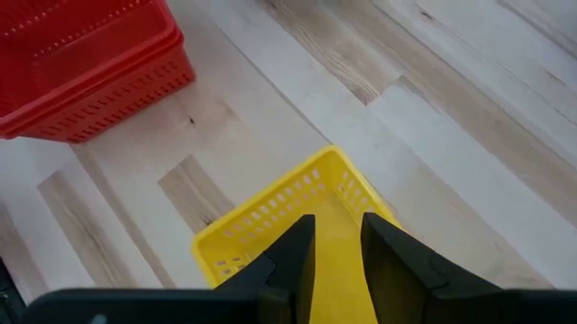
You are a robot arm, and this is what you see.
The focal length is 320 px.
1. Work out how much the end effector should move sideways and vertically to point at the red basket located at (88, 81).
Jog 16.7 centimeters to the left and 4.0 centimeters up.
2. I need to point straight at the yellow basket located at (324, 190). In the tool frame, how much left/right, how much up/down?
To center the yellow basket located at (324, 190) on the tool axis, the gripper moves 0.1 centimeters to the right and 4.2 centimeters down.
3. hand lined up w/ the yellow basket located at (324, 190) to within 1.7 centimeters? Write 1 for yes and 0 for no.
0
